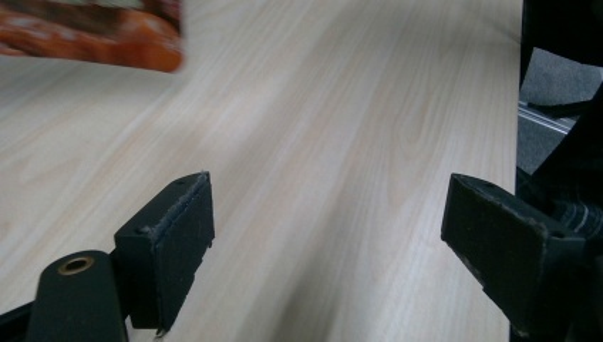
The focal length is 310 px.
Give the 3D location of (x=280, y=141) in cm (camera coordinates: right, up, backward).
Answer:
(-1.3, 1.8, -19.0)

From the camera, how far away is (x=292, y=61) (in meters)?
0.229

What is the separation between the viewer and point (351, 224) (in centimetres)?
16.8

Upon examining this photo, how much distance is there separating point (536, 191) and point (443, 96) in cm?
12.1

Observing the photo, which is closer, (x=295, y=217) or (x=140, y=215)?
(x=140, y=215)

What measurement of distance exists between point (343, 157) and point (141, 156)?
11.7cm

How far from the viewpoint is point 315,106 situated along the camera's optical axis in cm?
20.9

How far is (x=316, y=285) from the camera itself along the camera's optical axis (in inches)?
5.87

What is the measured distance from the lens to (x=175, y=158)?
174mm

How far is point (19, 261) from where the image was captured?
137 mm

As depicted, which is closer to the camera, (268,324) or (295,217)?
(268,324)

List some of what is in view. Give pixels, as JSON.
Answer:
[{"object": "pouch", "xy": [91, 36]}]

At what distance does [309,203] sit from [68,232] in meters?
0.119

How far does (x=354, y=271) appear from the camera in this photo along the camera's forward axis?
0.155 metres

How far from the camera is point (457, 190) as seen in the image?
3.56 inches

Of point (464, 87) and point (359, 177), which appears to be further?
point (464, 87)

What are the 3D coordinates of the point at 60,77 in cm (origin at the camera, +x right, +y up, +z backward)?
(-15.3, 5.9, -19.4)

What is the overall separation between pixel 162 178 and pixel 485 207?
151mm
